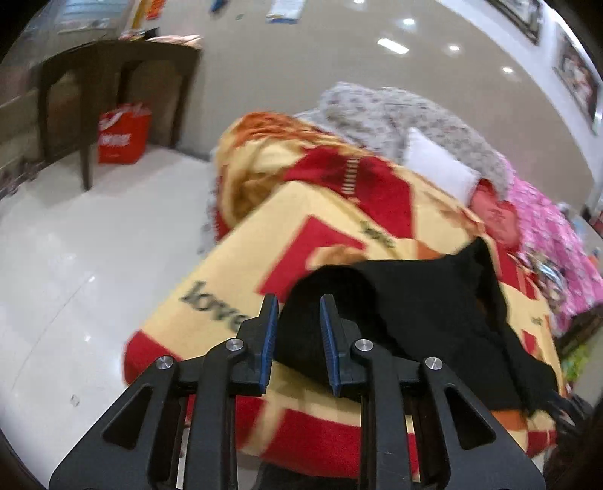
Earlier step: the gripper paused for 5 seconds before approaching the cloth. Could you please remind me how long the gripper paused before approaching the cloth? 5 seconds
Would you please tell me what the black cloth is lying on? The patterned blanket
please estimate depth for the black pants located at (414, 301)
Answer in centimetres. Leave out the unit. 20.7
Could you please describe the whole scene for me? A two-fingered gripper is held in front of a seat or bed covered with a red, yellow and orange patterned blanket, where a dark piece of cloth is lying. Behind it are a white pillow and other colorful fabrics, and a dark chair-like piece of furniture with a red bag stands on the pale, shiny floor to the left. Framed pictures hang high on the wall at the right.
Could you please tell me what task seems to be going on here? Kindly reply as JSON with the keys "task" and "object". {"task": "handling or folding a garment", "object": "black cloth item"}
what depth is the red bag located at (123, 134) at
Answer in centimetres. Leave out the unit. 97.6
